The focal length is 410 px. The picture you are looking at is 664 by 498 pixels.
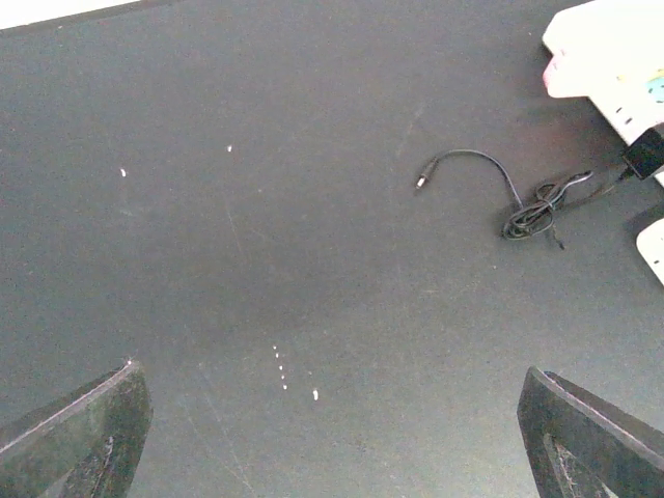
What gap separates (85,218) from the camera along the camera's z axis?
30.6 centimetres

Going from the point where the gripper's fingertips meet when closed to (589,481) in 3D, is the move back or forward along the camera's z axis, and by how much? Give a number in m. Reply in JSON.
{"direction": "back", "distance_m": 0.018}

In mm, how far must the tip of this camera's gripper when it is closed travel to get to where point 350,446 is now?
181

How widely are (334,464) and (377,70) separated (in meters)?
0.323

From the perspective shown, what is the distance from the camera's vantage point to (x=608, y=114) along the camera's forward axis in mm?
349

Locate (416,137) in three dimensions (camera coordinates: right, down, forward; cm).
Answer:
(7.0, -9.7, 34.3)

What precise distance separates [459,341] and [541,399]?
0.661 feet

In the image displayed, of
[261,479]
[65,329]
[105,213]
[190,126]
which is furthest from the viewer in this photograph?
[190,126]

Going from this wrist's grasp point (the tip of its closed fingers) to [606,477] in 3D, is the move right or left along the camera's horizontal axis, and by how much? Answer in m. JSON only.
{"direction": "right", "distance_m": 0.044}

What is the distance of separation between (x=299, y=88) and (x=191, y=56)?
106mm

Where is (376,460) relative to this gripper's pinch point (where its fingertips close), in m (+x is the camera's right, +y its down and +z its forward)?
(0.026, 0.096, 0.155)

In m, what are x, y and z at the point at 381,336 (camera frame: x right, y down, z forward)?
(0.033, 0.058, 0.279)

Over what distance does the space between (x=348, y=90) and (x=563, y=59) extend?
0.606 feet

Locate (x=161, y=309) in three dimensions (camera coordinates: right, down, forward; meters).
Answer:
(-0.119, 0.040, 0.282)

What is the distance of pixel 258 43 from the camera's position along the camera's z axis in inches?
14.88

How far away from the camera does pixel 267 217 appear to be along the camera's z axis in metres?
0.310

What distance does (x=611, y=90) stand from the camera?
1.130 feet

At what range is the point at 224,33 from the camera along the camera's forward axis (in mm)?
381

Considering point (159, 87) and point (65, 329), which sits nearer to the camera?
point (65, 329)

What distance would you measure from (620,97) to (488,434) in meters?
0.297

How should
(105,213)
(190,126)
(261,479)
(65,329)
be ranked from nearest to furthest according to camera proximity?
(261,479)
(65,329)
(105,213)
(190,126)

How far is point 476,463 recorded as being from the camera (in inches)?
9.90

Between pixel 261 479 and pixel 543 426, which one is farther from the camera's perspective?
pixel 261 479

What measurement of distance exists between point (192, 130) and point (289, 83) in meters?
0.095

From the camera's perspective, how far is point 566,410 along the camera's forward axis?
0.075 meters

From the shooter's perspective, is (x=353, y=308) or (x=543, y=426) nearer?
(x=543, y=426)

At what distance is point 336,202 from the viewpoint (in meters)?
0.317
